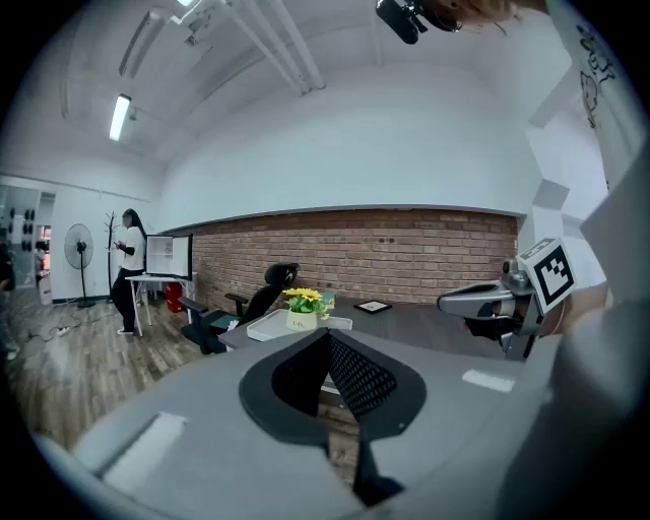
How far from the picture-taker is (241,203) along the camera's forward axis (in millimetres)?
1304

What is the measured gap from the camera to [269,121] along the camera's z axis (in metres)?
1.229

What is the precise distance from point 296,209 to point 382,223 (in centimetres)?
65.3

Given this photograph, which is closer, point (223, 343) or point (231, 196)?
point (223, 343)

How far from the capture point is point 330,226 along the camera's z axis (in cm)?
117.5

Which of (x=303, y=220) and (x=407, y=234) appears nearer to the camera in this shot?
(x=407, y=234)

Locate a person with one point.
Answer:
[130, 269]

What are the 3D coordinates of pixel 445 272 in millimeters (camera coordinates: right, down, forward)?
(829, 109, 919)

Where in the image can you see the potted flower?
[304,310]

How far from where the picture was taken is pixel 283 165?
1158 millimetres

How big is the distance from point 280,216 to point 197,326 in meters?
1.073

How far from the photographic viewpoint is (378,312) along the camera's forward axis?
2.771ft

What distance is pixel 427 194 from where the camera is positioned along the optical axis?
2.761 feet

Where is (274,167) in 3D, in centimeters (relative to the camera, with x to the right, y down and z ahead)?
(-45.7, -78.8, 118.7)

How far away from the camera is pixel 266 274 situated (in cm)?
86.0

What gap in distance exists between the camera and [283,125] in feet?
3.845

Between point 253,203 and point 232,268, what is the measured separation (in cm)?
75.6

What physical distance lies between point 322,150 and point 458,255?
127.4 centimetres
